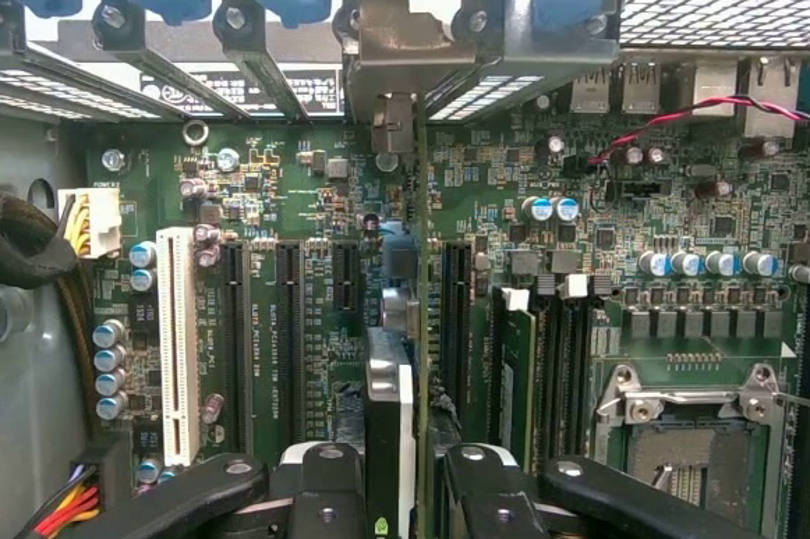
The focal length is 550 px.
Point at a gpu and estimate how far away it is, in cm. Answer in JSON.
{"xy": [391, 419], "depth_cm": 13.1}
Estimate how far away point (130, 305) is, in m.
0.204
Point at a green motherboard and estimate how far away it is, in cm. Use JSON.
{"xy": [324, 176], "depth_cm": 20.4}
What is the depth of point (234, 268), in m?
0.202
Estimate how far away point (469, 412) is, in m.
0.212
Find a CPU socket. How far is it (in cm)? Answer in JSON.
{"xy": [699, 442], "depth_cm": 21.5}
